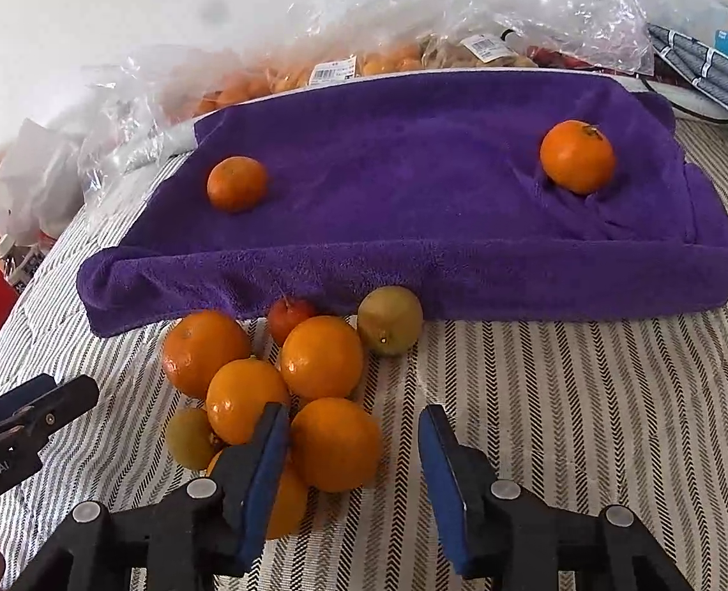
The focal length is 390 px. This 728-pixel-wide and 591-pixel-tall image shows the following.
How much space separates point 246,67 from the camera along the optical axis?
422 millimetres

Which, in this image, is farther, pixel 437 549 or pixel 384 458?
pixel 384 458

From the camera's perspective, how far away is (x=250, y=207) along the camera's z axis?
24.8cm

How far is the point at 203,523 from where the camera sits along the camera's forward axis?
0.07 metres

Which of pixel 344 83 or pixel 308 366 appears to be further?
pixel 344 83

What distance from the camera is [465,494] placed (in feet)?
0.24

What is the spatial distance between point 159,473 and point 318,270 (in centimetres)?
11.5

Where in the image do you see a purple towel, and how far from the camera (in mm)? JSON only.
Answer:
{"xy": [410, 187], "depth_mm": 226}

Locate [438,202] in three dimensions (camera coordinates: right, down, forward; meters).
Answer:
(0.041, -0.051, 0.212)

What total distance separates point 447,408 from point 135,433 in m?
0.15

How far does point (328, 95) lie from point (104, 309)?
0.23m

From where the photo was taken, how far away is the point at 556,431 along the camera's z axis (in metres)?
0.12

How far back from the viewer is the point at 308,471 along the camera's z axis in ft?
0.38

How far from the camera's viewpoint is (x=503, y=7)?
0.935 ft

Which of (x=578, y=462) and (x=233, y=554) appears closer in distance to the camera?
(x=233, y=554)

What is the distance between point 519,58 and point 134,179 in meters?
0.39

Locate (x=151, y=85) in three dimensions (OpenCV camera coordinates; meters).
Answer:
(-0.206, -0.209, 0.305)

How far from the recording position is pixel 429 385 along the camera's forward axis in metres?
0.15
